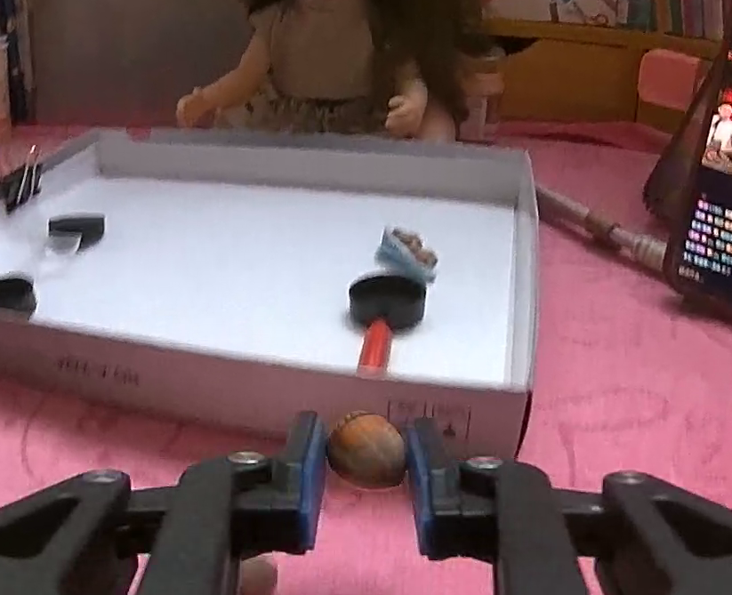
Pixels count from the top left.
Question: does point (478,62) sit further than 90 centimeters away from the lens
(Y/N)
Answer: N.

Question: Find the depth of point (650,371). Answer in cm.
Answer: Approximately 25.9 centimeters.

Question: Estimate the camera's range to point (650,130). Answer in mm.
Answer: Approximately 498 millimeters.

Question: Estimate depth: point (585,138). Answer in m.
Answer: Approximately 0.513 meters.

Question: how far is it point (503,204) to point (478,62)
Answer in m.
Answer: Approximately 0.138 meters.

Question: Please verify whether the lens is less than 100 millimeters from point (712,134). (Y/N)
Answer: N.

